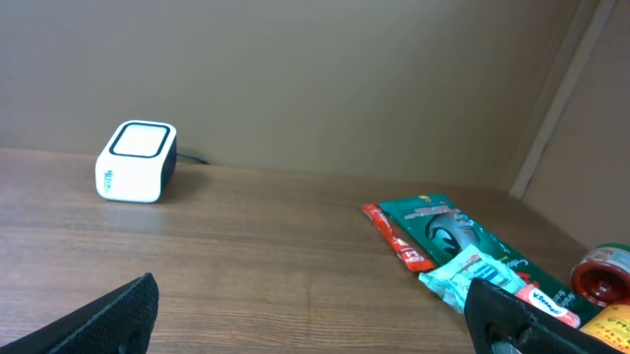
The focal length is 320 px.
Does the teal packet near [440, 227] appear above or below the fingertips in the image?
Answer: above
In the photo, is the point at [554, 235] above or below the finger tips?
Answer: above
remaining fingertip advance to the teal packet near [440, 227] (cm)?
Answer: 34.6
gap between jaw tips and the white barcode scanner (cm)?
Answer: 44.0
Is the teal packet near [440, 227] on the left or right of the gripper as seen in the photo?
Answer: right
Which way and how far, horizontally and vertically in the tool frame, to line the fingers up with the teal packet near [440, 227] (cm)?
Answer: 19.7 to the right / 20.7 down
